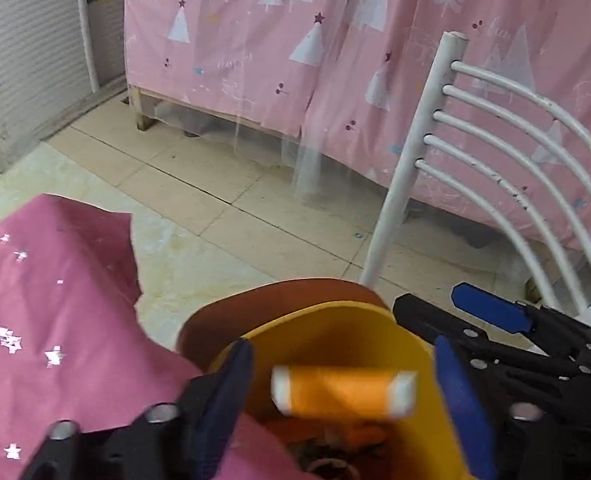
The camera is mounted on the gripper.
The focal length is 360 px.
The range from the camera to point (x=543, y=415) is 0.06 m.
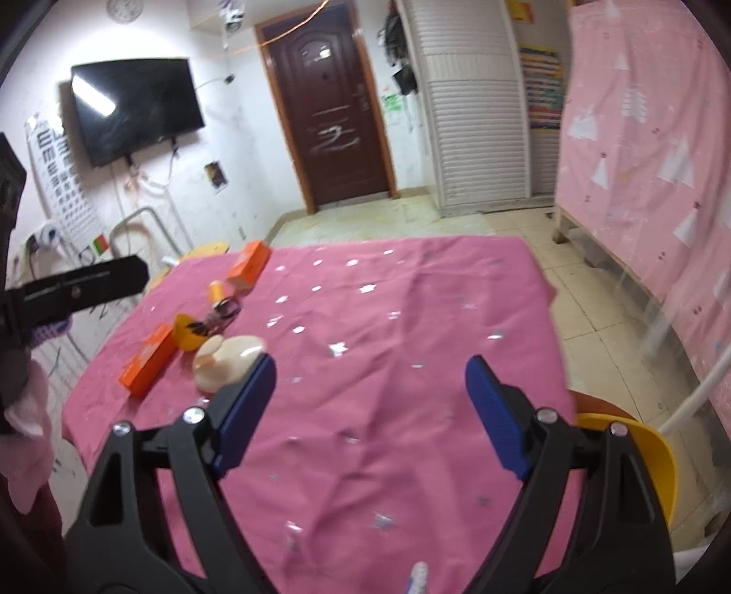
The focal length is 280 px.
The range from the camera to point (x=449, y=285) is 0.25 m.
